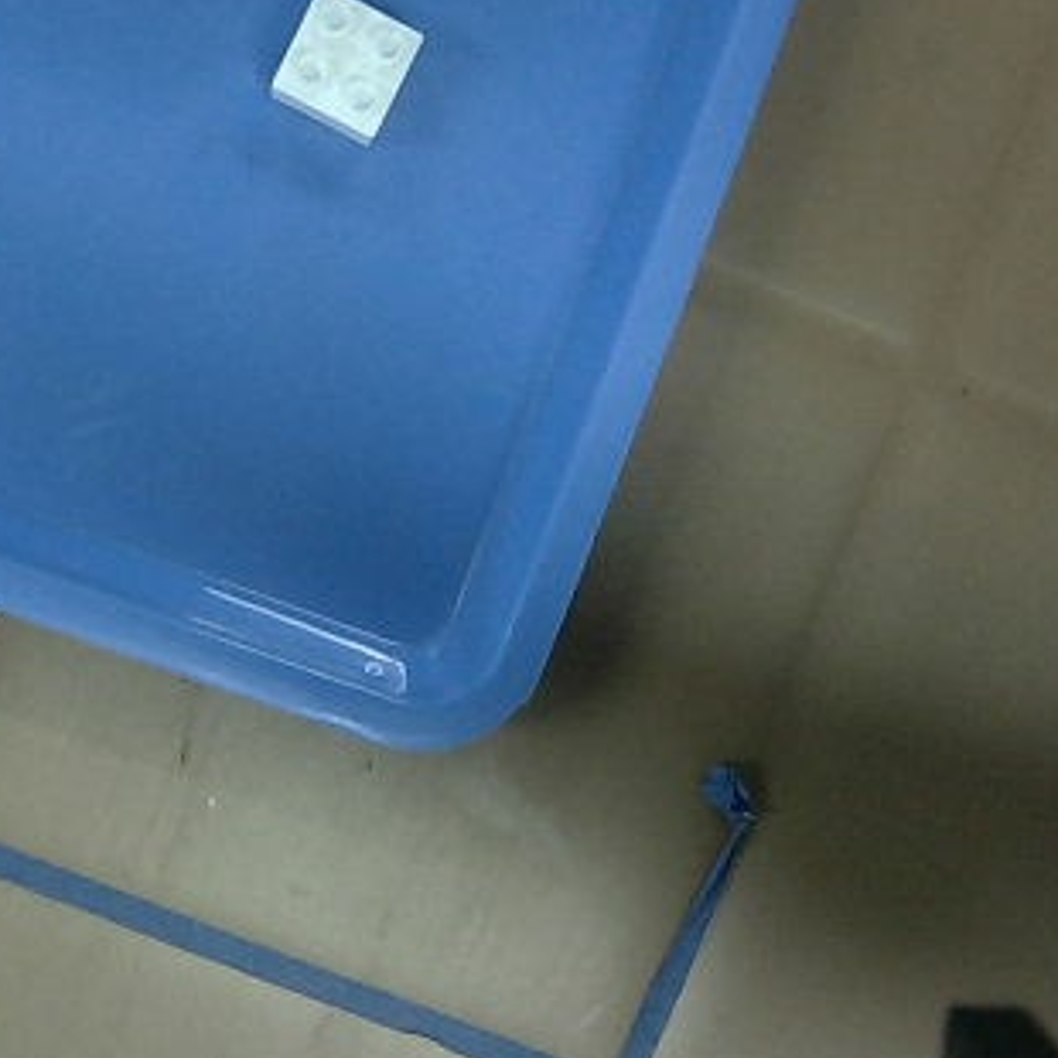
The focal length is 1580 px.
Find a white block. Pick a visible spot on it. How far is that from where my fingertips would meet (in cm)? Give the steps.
Where the fingertips would meet: pixel (466, 1027), depth ~ 16.0 cm
White block: pixel (346, 63), depth ~ 43.1 cm
Forward = object depth - fingertip depth = 43.1 - 16.0 = 27.1 cm
Right of the fingertips ~ -1.2 cm
Down from the fingertips ~ -16.6 cm
Straight-line distance = sqrt(forward**2 + right**2 + down**2) = sqrt(27.1**2 + (-1.2)**2 + (-16.6)**2) = 31.8 cm
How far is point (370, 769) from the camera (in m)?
0.463
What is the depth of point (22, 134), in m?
0.434
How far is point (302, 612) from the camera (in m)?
0.456
